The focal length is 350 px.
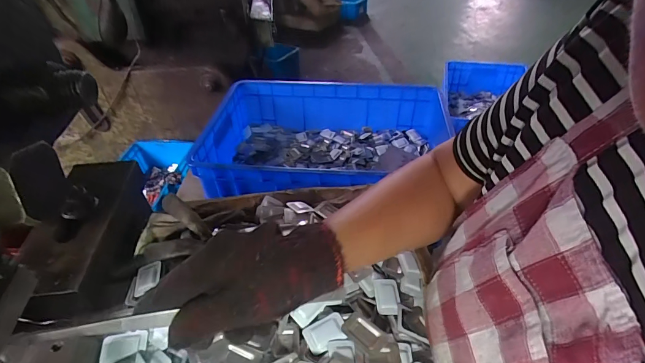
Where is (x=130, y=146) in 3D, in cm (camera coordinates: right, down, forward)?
(-84.6, -15.2, 154.5)

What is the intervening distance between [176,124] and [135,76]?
27.6 centimetres

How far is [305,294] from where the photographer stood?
279mm

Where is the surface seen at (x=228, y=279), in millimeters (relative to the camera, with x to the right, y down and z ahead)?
(-71, 75, 266)

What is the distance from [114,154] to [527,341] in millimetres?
1774

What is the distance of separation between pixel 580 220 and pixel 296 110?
2.503ft

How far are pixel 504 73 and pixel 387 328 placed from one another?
150.8 centimetres

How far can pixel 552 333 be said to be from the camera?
206mm

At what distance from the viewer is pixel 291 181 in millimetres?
641

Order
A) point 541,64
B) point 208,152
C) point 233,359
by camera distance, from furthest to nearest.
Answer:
point 208,152, point 233,359, point 541,64

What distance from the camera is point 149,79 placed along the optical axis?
1.34 metres

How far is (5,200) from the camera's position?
0.12 metres

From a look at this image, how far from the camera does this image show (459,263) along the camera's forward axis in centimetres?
27.4

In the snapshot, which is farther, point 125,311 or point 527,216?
point 125,311

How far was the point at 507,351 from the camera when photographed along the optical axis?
0.716 ft

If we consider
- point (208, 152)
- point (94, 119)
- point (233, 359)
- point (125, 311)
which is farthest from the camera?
point (94, 119)

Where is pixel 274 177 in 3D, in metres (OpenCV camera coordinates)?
(-0.087, -0.007, 0.641)

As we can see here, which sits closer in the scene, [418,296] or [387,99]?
[418,296]

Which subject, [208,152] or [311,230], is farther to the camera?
[208,152]

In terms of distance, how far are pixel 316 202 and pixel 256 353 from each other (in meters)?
0.22

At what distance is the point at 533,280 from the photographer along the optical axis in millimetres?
219

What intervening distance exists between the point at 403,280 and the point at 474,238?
0.437ft

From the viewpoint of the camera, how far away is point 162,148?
5.195 feet
